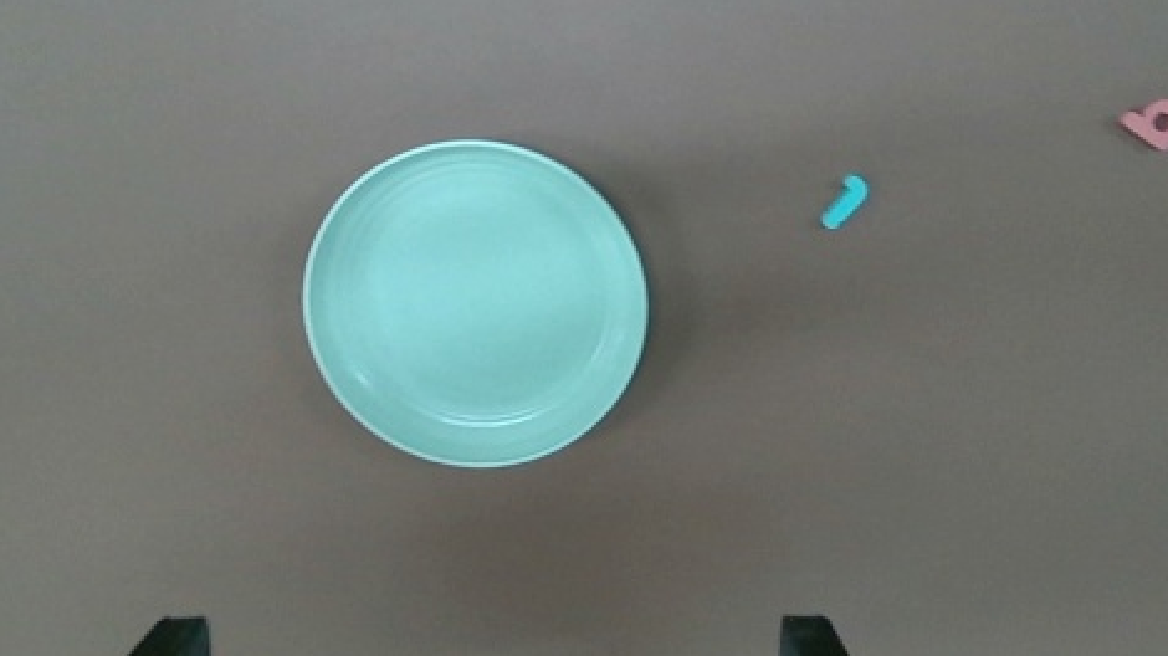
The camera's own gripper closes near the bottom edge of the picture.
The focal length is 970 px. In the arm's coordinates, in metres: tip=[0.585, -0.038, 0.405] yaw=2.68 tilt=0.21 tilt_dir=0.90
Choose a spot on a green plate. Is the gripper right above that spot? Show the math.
Green plate: at (475, 304)
Going straight down, the gripper lands at: (570, 181)
Gap right in the image ≈ -0.058 m
Gap up in the image ≈ -0.076 m
Image right, in the arm's axes = (cos(yaw), sin(yaw)) = (cos(2.68), sin(2.68)) = (-0.895, 0.445)
Image up, in the arm's axes = (-sin(yaw), cos(yaw)) = (-0.445, -0.895)
Move = gap right × image right + gap up × image up = -0.058 × (-0.895, 0.445) + (-0.076) × (-0.445, -0.895) = (0.086, 0.042) m
Goal = tip + move = (0.585, -0.038) + (0.086, 0.042) = (0.671, 0.004) m
Length of the move = √(0.086² + 0.042²) = 0.096 m
Lined up (within 0.02 m)? 0.096 ≥ 0.02, so no
